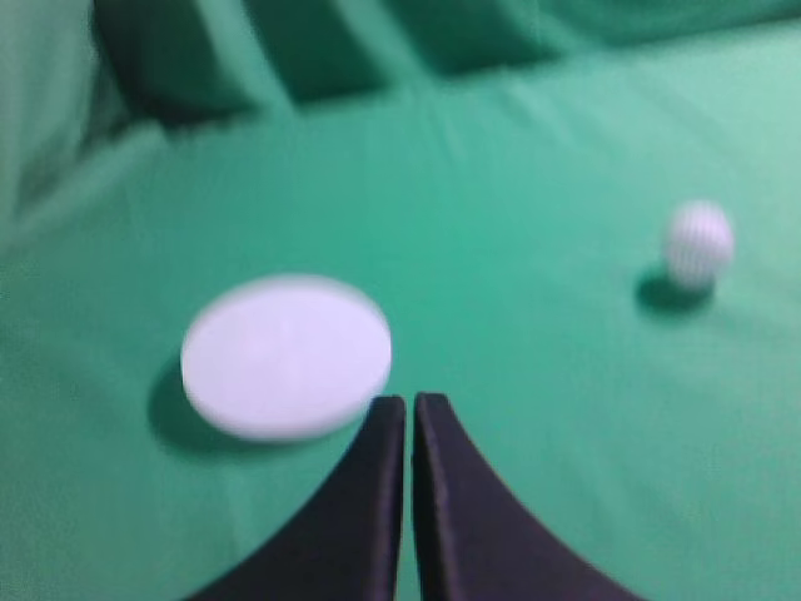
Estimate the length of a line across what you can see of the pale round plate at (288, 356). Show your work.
True size ≈ 11.7 cm
Edge pixels: (181, 362), (391, 353)
Apparent size = √((391 − 181)² + (362 − 353)²) = 210 px
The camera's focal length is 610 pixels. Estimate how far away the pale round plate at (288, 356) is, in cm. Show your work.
Depth = focal length × true size ÷ apparent size = 610 × 11.7 ÷ 210 = 34.0 cm
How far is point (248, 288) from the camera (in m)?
0.423
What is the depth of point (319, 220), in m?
0.492
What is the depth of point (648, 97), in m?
0.615
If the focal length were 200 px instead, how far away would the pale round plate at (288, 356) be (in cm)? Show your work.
Depth = focal length × true size ÷ apparent size = 200 × 11.7 ÷ 210 = 11.1 cm
